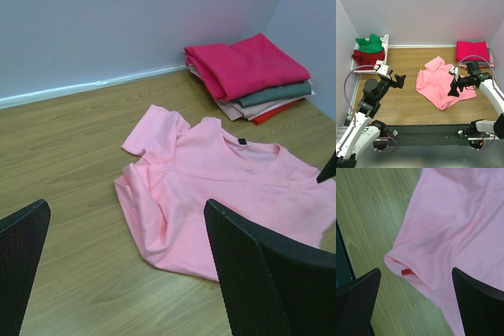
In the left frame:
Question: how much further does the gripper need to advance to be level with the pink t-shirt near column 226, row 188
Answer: The pink t-shirt near column 226, row 188: 23.7 cm.

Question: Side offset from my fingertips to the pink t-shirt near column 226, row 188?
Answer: Approximately 18.2 cm to the right.

